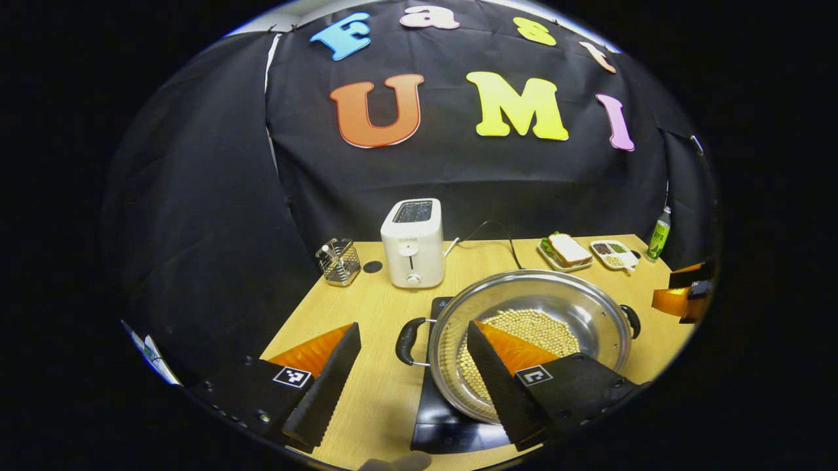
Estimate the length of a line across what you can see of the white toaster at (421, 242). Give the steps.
True span: about 11.4 cm
Edge pixels: (383, 246), (443, 241)
Span in pixels = sqrt((443 - 383)^2 + (246 - 241)^2) = 60 px
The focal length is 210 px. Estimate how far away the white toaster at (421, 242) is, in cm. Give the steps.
Distance = focal length * true span / span in pixels = 210 * 11.4 / 60 = 39.9 cm
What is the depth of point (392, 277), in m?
0.441
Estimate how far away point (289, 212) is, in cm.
61.8
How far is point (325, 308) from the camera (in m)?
0.389
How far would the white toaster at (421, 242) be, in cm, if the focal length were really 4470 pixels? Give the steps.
Distance = focal length * true span / span in pixels = 4470 * 11.4 / 60 = 849.3 cm
